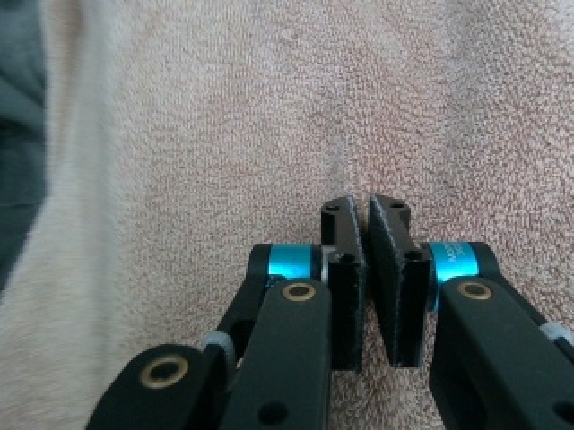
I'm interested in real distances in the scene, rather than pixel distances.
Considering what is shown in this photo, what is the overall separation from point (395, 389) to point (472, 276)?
44mm

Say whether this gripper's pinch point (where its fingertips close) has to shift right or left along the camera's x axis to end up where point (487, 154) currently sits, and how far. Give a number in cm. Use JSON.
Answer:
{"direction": "right", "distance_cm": 5.3}

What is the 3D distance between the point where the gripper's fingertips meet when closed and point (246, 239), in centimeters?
4.1

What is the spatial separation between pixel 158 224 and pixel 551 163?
14.6 centimetres

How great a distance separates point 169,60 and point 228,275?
0.328 ft

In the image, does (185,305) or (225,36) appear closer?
(185,305)

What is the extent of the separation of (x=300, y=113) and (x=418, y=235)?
0.070 metres

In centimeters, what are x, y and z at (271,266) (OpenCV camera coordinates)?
(-0.3, 1.1, 8.5)

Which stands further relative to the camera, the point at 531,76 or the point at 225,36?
the point at 225,36

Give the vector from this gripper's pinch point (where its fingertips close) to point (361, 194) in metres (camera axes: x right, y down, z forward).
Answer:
(0.007, -0.014, 0.022)

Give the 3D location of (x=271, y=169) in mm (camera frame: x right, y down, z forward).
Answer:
(-6, -18, 153)

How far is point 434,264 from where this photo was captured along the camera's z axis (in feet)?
0.264

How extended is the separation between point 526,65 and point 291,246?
0.120 meters

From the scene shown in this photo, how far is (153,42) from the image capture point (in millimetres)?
176

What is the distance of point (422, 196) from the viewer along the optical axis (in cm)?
13.3

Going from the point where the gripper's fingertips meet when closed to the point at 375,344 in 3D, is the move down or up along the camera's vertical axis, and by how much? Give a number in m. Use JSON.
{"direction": "down", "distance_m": 0.030}

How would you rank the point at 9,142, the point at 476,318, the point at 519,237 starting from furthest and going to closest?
the point at 9,142, the point at 519,237, the point at 476,318

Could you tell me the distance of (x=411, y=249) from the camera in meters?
0.081

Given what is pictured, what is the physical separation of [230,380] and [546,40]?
0.528 ft

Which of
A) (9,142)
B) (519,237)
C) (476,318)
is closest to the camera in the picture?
(476,318)

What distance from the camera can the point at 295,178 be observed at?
15.0 cm

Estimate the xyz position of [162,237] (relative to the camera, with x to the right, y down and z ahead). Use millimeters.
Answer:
(-48, 9, 155)

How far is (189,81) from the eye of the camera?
167 mm

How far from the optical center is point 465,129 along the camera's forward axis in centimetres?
13.9

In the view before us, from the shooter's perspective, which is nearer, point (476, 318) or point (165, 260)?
point (476, 318)

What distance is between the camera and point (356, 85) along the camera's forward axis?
153 mm

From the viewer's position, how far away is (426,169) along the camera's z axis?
139 mm
